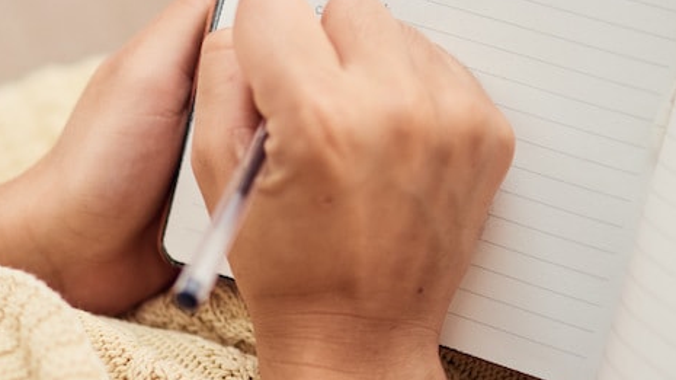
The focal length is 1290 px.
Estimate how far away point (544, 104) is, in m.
0.388
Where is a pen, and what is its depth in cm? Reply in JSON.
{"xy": [220, 229], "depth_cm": 32.6}
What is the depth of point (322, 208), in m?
0.348
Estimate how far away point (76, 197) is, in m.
0.450
